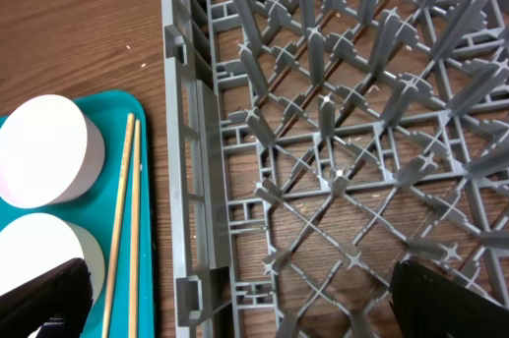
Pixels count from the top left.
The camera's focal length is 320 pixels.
| the white bowl seen at (48, 146)_width (meters) | 0.119 |
